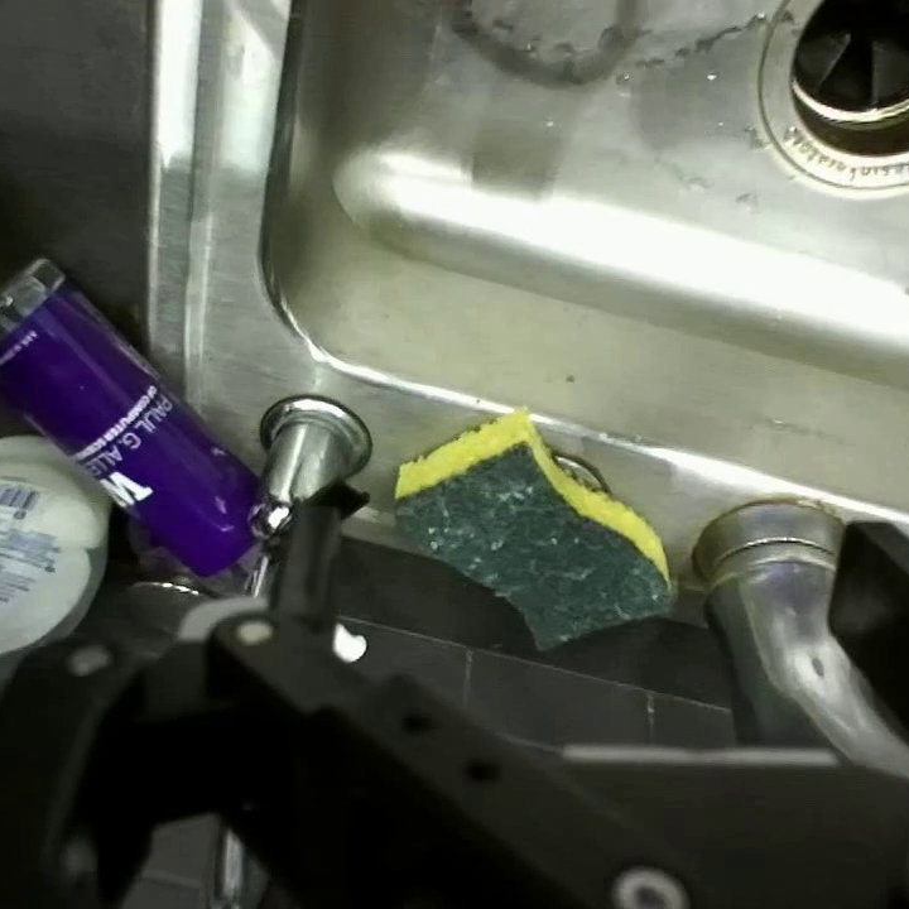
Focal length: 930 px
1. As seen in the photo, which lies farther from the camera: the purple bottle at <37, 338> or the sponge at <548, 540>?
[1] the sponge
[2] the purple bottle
[1] the sponge
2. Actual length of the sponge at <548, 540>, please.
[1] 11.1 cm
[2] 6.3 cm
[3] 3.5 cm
[1] 11.1 cm
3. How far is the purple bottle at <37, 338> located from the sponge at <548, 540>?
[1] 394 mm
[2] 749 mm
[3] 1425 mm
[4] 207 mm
[4] 207 mm
